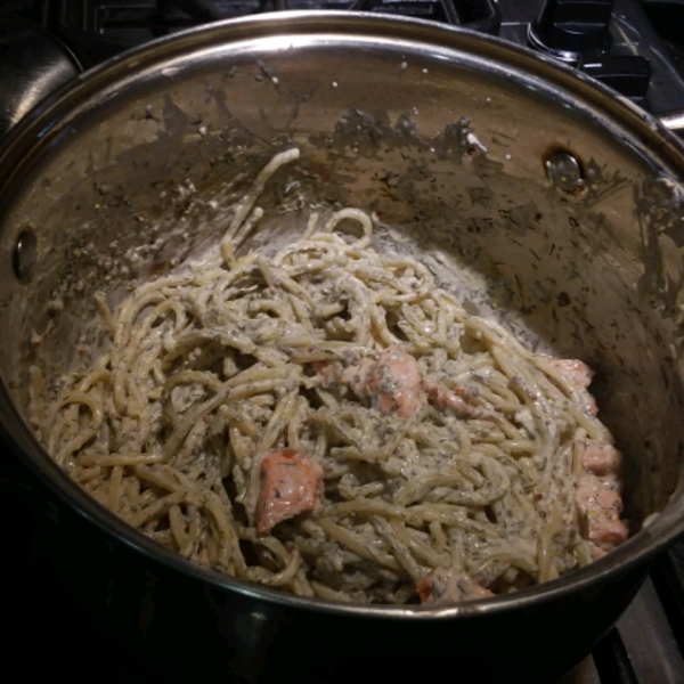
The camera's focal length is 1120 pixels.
1. What would a ruler say the creamy pasta at [336, 423] is, lengthwise?
[A] 9.9 centimetres
[B] 4.7 centimetres
[C] 21.0 centimetres
[C] 21.0 centimetres
2. depth from camera for the creamy pasta at [336, 423]
[A] 83.9 centimetres
[B] 39.1 centimetres
[B] 39.1 centimetres
3. How wide is the salmon chunk at [286, 488], for grasping purposes?
2.0 centimetres
4. Measure longest side of the salmon chunk at [286, 488].
[A] 7.7 centimetres
[B] 1.8 centimetres
[C] 2.9 centimetres
[D] 4.7 centimetres
[C] 2.9 centimetres
5. how far away is the salmon chunk at [286, 488] from the camera in this shot
[A] 66.5 centimetres
[B] 120.3 centimetres
[C] 36.8 centimetres
[D] 20.3 centimetres
[C] 36.8 centimetres
